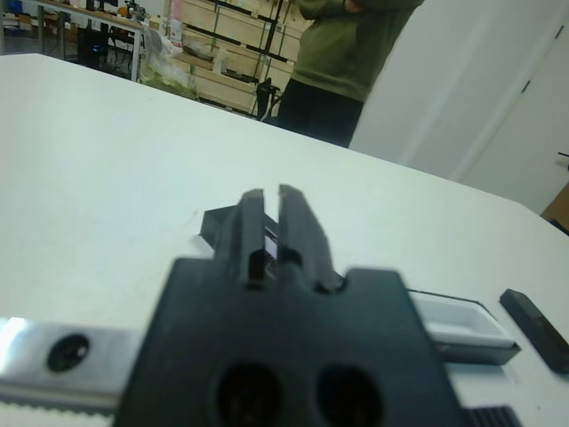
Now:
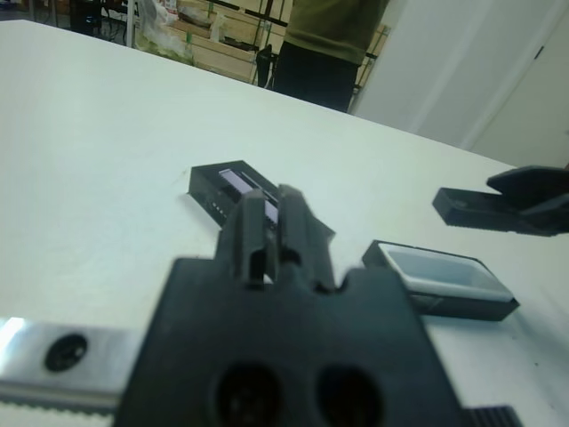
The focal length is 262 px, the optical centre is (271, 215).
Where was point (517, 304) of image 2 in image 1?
[519, 349]
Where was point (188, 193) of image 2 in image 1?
[200, 235]
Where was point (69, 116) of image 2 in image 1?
[84, 155]
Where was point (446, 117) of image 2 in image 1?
[438, 147]
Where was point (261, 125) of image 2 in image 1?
[265, 162]
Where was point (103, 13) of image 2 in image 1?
[110, 43]
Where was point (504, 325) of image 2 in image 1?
[506, 369]
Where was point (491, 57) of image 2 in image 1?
[479, 91]
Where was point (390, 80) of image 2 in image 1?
[384, 112]
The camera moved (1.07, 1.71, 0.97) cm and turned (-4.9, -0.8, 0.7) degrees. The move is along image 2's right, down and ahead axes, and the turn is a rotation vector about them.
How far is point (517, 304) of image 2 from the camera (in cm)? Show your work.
Same point in image 1: (519, 349)
Lens distortion: too large to triangulate
Depth by eye ~ 19.3 cm
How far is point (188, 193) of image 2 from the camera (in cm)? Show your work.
Same point in image 1: (200, 235)
Lens distortion: small
Without the rotation = (200, 235) rotated by (4.9, 0.8, -0.7) degrees = (204, 213)
Parallax in y = 213 - 193 = 20 px
Pixels from centre = 213 - 215 = -2 px
Depth = (focal length * move down - pixels from centre * move ahead) / parallax = (262 * 1.71 - (-2) * 0.97) / 20 = (448.02 - (-1.94)) / 20 = 449.96 / 20 = 22.5 cm
